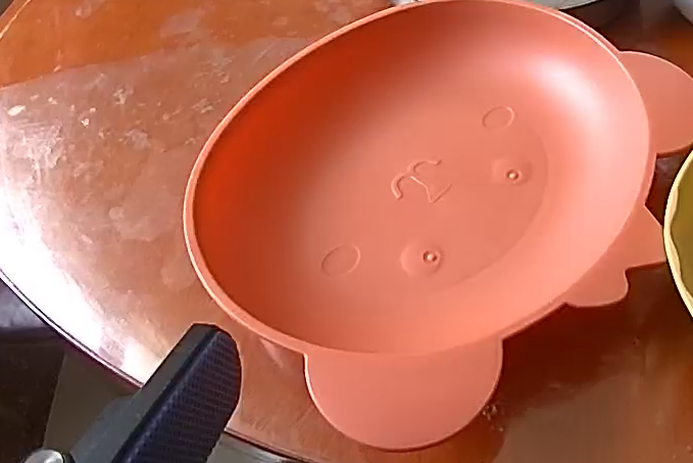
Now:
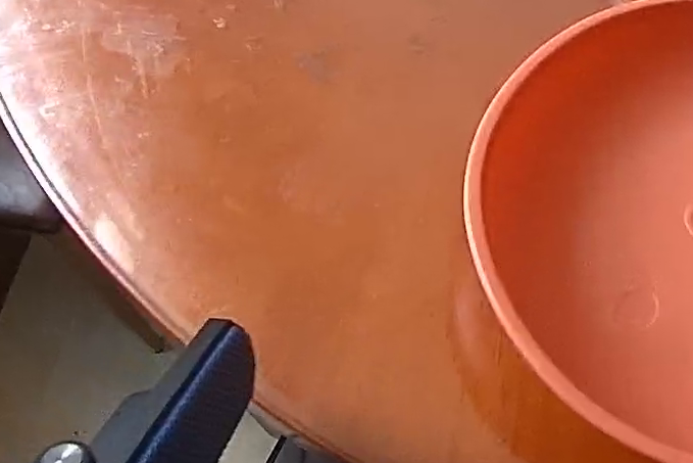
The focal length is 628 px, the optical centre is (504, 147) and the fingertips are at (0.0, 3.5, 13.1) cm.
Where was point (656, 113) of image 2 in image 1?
[374, 111]
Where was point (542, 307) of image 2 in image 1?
[250, 277]
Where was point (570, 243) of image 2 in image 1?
[287, 224]
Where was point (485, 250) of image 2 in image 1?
[196, 248]
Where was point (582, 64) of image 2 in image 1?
[298, 89]
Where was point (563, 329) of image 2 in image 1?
[270, 290]
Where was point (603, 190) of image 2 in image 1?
[321, 181]
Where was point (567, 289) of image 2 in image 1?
[281, 261]
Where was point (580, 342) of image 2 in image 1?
[286, 297]
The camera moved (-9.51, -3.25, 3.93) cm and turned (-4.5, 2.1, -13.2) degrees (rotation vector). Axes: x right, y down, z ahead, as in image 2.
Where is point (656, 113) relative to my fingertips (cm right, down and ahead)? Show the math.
Same point in image 1: (374, 111)
Lens distortion: small
Corrected for the turn = (374, 111) rotated by (4.5, -2.1, 13.2) degrees = (366, 29)
Parallax in x = 366 − 656 = -290 px
Pixels from centre = 366 − 504 = -138 px
Depth = (focal length × move right − pixels from centre × move ahead) / parallax = (628 × (-9.51) − (-138) × 3.93) / (-290) = (-5972.28 − (-542.34)) / (-290) = -5429.94 / (-290) = 18.7 cm
Right of the camera = (x − centre x) × depth / focal length = (656 − 504) × 18.7 / 628 = 4.5 cm
Down from the camera = (y − centre y) × depth / focal length = (113 − 147) × 18.7 / 628 = -1.0 cm
Offset = (right, down, depth) − fingertips = (4.5, -1.0, 18.7) − (0.0, 3.5, 13.1) = (4.5, -4.5, 5.6) cm
Would the fingertips close on that exact spot? no
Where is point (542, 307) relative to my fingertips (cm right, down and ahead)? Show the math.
Same point in image 1: (250, 277)
Lens distortion: too large to triangulate
Depth by eye ≈ 13.5 cm
Right of the camera = (x − centre x) × depth / focal length = (542 − 504) × 13.5 / 628 = 0.8 cm
Down from the camera = (y − centre y) × depth / focal length = (307 − 147) × 13.5 / 628 = 3.4 cm
Offset = (right, down, depth) − fingertips = (0.8, 3.4, 13.5) − (0.0, 3.5, 13.1) = (0.8, -0.1, 0.4) cm
Would the fingertips close on that exact spot? yes
